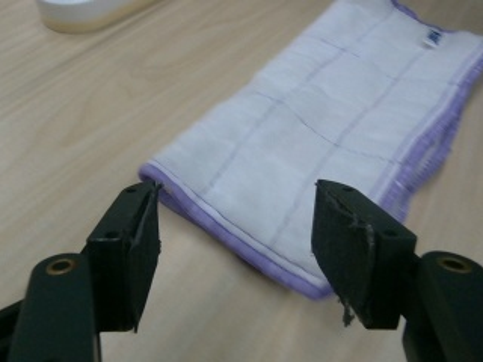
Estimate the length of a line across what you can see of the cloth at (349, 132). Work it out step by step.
Real size ≈ 12.6 cm
Edges: (275, 59), (411, 193)
Size in pixels = √((411 − 275)² + (193 − 59)²) = 191 px
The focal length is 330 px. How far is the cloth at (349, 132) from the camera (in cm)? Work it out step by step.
Depth = focal length × real size ÷ size in pixels = 330 × 12.6 ÷ 191 = 21.8 cm
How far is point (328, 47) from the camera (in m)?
0.252
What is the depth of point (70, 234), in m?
0.168
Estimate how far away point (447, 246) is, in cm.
17.2
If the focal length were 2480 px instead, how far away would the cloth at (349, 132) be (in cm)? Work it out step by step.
Depth = focal length × real size ÷ size in pixels = 2480 × 12.6 ÷ 191 = 163.6 cm
